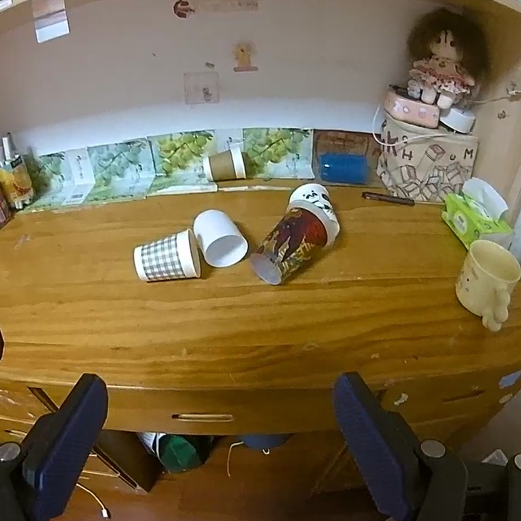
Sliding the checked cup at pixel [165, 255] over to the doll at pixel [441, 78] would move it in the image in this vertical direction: up.
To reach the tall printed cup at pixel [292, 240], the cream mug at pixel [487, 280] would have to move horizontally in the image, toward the left.
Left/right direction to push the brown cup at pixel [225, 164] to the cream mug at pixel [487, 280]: right.
